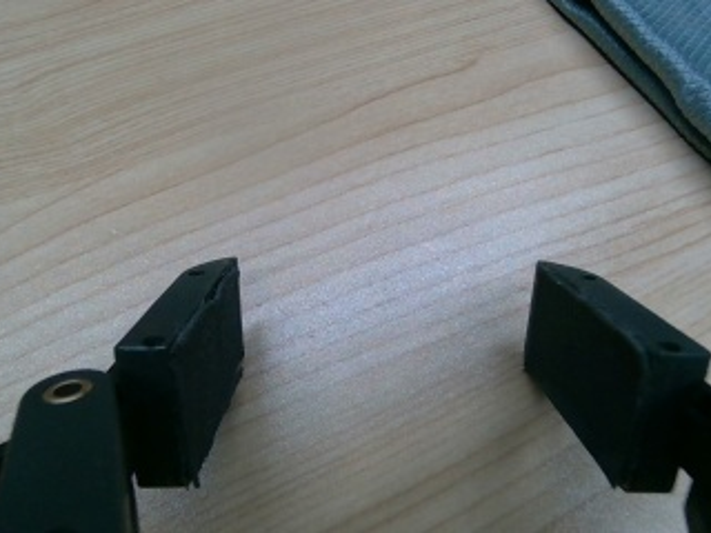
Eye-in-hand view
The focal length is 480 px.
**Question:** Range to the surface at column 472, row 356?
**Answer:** Depth: 10.7cm.

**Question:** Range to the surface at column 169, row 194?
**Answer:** Depth: 12.6cm.

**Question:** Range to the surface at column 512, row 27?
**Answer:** Depth: 16.7cm.

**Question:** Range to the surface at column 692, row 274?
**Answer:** Depth: 11.9cm.

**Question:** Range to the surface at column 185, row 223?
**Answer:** Depth: 12.2cm.

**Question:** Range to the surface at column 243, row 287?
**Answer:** Depth: 11.4cm.

